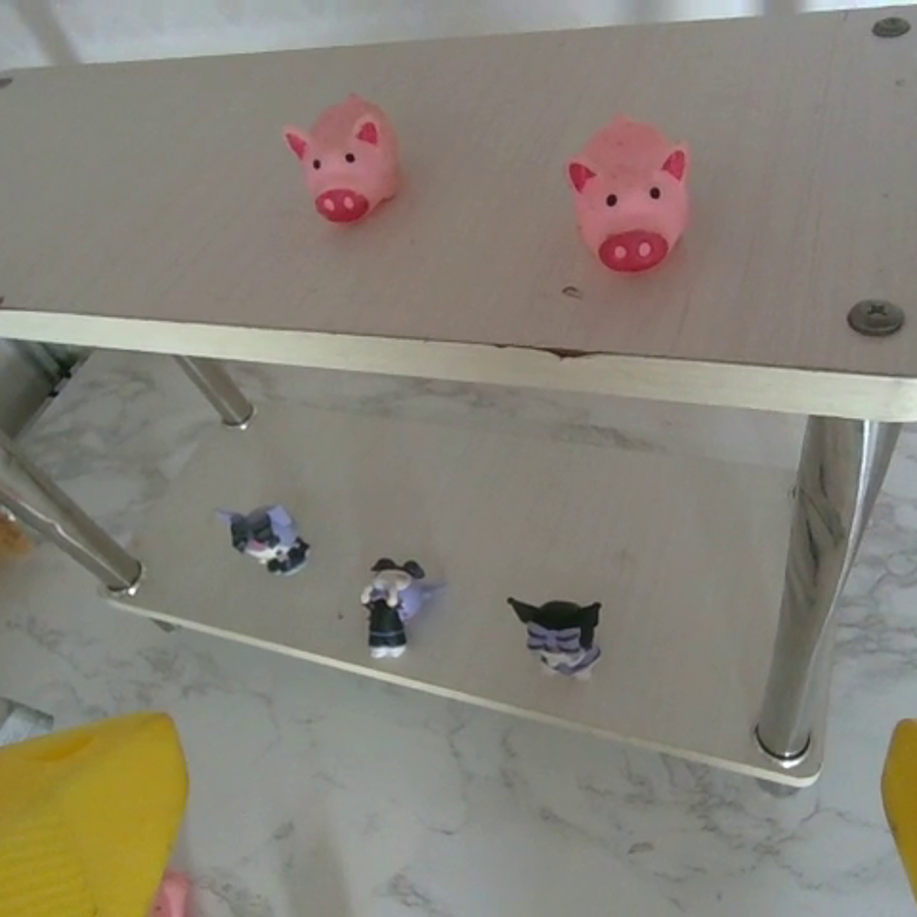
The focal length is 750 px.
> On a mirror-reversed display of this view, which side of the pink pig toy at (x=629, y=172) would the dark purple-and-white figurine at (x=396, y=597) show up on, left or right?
right
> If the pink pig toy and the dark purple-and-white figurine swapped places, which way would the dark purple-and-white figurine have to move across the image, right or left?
right
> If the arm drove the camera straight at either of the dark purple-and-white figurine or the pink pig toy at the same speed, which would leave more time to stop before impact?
the dark purple-and-white figurine
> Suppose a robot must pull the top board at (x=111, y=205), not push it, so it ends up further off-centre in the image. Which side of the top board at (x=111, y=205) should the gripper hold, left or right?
left
